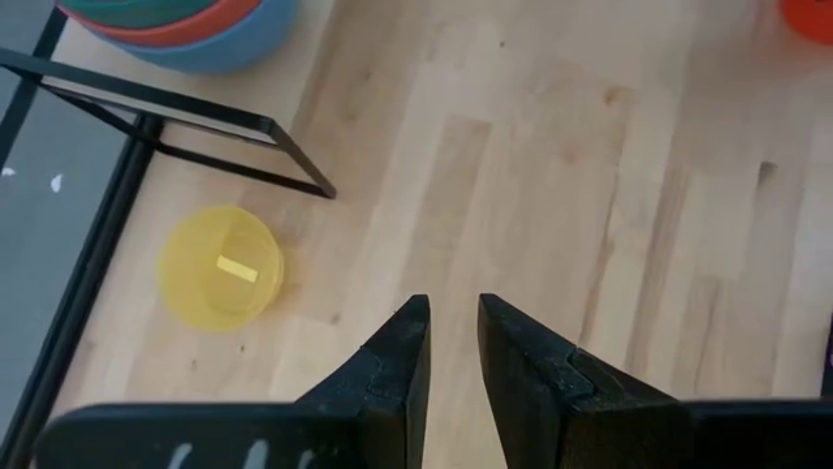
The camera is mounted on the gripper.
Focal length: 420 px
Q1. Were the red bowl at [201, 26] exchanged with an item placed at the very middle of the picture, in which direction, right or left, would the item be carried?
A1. left

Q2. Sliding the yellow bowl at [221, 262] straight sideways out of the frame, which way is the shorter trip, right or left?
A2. left

